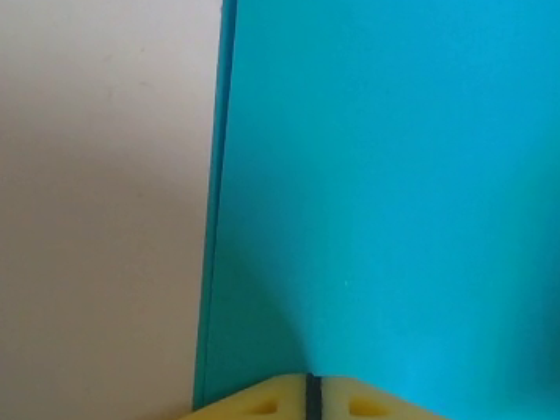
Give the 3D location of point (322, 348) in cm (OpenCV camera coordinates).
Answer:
(0.7, 2.2, 9.8)

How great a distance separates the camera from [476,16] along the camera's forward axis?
0.108 meters

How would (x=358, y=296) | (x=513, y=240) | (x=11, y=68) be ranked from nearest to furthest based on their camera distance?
(x=11, y=68), (x=358, y=296), (x=513, y=240)

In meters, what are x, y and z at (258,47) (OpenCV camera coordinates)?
(-0.003, -0.022, 0.084)

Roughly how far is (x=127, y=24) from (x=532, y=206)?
0.091 meters

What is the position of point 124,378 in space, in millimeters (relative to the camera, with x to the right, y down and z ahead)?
(-20, 21, 80)

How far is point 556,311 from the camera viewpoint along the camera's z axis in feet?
0.450

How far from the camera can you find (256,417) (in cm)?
7.9

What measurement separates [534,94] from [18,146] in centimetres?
9.7

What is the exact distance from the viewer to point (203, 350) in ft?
0.282

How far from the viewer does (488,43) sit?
0.111m

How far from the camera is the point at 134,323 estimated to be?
0.080 m

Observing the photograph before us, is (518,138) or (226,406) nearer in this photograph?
(226,406)

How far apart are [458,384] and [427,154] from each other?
0.152 ft

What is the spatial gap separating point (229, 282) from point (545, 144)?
0.077m

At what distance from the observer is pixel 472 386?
123 millimetres

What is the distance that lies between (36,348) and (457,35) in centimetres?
8.2

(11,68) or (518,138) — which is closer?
(11,68)

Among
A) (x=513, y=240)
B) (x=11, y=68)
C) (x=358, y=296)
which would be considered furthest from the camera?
(x=513, y=240)

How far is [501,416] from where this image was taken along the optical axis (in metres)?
0.130

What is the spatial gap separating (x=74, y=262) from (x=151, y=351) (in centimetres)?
1.6

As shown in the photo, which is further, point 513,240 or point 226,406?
point 513,240

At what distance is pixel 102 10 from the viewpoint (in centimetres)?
7.1
